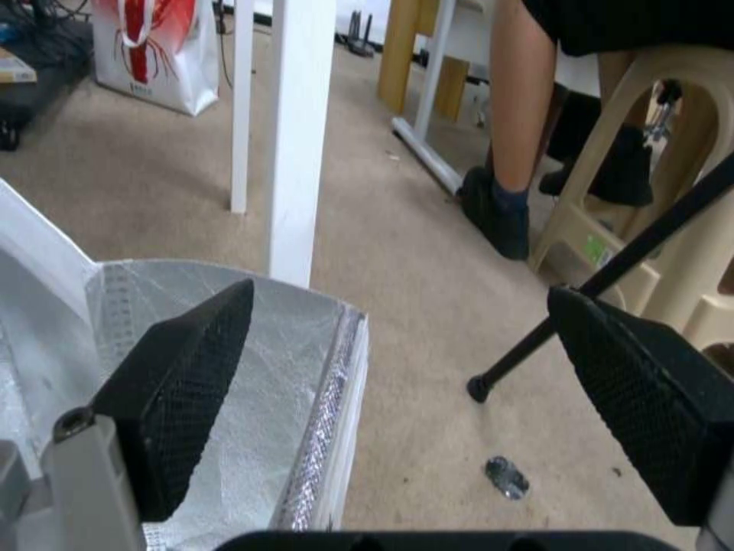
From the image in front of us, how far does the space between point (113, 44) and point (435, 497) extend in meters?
1.225

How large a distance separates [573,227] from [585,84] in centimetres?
86.7

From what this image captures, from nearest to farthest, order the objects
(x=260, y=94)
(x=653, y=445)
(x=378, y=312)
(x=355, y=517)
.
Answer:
(x=653, y=445), (x=355, y=517), (x=378, y=312), (x=260, y=94)

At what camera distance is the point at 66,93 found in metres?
1.011

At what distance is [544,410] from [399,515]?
0.309 m

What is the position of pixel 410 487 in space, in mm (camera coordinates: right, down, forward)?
(52, 192, 458)

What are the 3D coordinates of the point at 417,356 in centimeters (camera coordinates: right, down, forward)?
(8.2, 9.6, 62.1)

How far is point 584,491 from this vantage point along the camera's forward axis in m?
0.512

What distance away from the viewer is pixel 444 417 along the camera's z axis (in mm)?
546

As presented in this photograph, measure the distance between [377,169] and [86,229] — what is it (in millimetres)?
776

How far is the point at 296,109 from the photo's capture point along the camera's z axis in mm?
216

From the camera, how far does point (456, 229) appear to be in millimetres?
1011

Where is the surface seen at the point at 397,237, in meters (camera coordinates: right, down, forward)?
(0.071, -0.076, 0.900)

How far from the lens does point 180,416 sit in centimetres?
8.0

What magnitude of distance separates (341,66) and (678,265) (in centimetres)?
195.9

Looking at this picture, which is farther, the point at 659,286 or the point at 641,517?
the point at 659,286

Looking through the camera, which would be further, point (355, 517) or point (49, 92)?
point (49, 92)

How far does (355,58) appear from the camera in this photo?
2.578 meters

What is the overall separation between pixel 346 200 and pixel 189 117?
1.801 ft

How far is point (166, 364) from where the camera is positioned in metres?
0.079

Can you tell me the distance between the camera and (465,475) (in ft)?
1.599

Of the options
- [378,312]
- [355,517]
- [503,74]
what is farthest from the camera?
[503,74]

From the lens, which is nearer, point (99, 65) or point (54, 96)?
point (54, 96)
